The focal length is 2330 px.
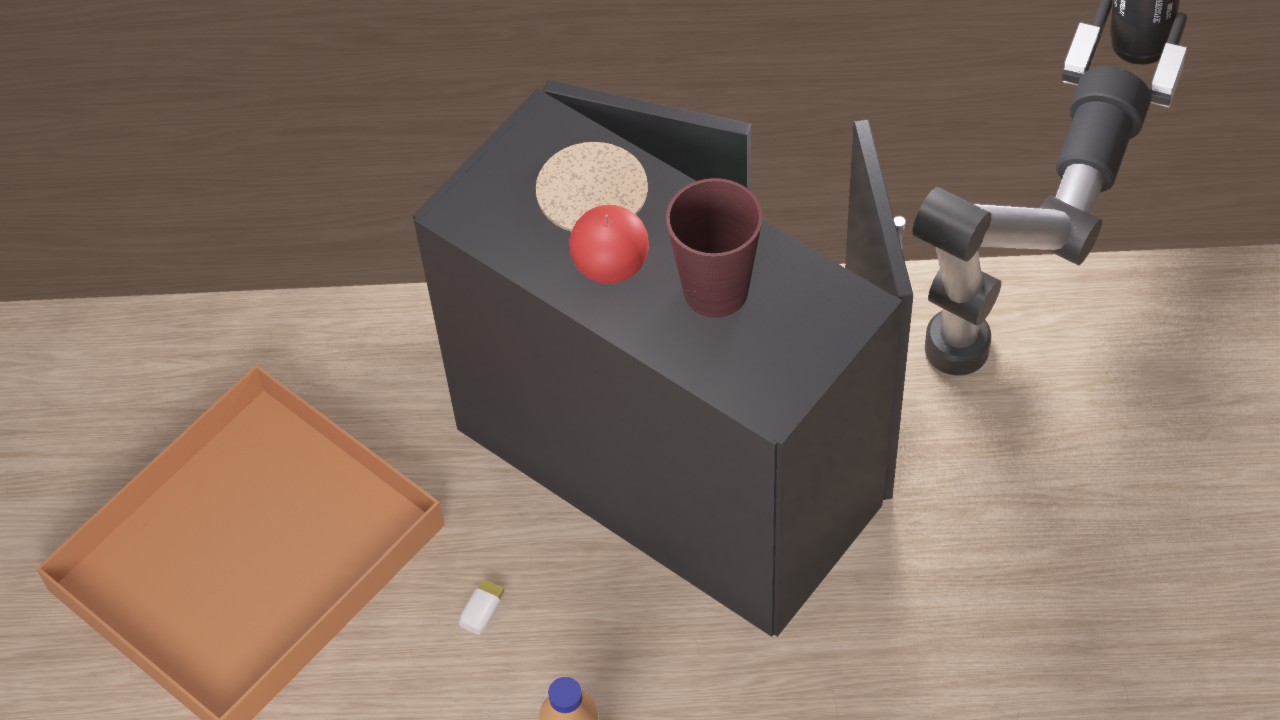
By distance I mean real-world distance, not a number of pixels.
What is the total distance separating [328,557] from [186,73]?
70.18 inches

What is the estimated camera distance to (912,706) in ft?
7.36

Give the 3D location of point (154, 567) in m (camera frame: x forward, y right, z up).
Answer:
(2.357, -0.492, -0.210)

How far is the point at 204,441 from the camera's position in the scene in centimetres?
242.7

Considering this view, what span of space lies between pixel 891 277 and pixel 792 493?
212 mm

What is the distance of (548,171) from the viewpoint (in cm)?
213.9

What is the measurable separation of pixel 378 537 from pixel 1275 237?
6.078ft

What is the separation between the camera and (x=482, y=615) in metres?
2.30

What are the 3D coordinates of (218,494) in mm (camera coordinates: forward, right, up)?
(2400, -435, -139)

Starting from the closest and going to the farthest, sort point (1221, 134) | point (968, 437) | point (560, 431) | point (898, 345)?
1. point (898, 345)
2. point (560, 431)
3. point (968, 437)
4. point (1221, 134)

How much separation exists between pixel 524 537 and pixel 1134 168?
1.73m

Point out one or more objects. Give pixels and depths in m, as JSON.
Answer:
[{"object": "jar", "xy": [1141, 28], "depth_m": 2.454}, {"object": "coaster", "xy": [589, 182], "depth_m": 2.131}]

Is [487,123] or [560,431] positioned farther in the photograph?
[487,123]

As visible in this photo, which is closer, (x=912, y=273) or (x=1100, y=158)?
(x=1100, y=158)

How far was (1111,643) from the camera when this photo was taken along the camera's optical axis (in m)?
2.27

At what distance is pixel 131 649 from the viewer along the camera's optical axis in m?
2.26

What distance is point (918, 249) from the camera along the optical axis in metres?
3.68

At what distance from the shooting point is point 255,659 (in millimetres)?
2296
